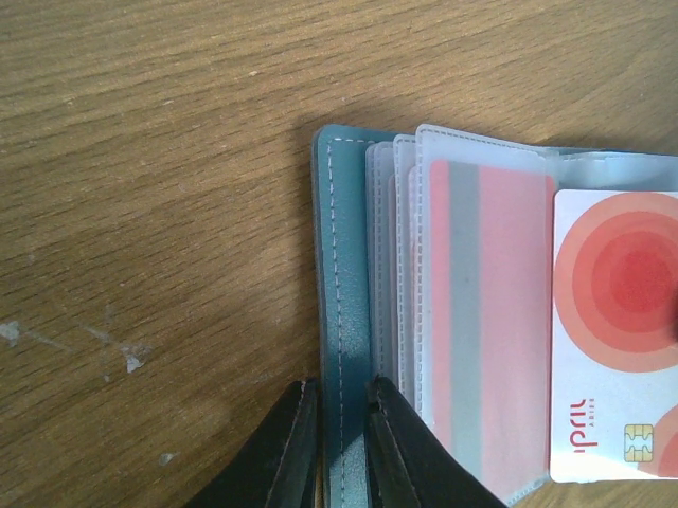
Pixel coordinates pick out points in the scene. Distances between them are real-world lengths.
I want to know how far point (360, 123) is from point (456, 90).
3.2 cm
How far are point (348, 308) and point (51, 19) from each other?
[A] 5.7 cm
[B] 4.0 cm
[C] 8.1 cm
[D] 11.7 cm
C
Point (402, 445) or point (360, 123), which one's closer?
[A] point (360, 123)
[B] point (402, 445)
B
